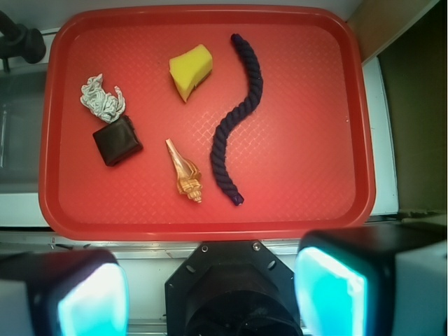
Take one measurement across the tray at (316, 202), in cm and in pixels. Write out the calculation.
Real size: about 40.9 cm
Edges: (43, 123), (368, 123)
Size in the image = 368 - 43 = 325 px
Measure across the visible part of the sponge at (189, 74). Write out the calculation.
Real size: about 5.2 cm
Edges: (174, 82), (212, 63)
Size in the image = sqrt((212 - 174)^2 + (82 - 63)^2) = 42 px
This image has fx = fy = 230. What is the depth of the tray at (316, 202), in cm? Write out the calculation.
Depth = focal length * real size / size in the image = 230 * 40.9 / 325 = 28.9 cm
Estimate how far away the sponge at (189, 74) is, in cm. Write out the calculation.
Depth = focal length * real size / size in the image = 230 * 5.2 / 42 = 28.5 cm
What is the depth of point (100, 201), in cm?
27.6
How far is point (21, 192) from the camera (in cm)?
28.0
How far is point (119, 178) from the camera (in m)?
0.278
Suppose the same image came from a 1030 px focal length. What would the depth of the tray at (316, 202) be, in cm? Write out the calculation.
Depth = focal length * real size / size in the image = 1030 * 40.9 / 325 = 129.6 cm
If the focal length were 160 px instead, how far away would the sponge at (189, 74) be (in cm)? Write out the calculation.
Depth = focal length * real size / size in the image = 160 * 5.2 / 42 = 19.8 cm
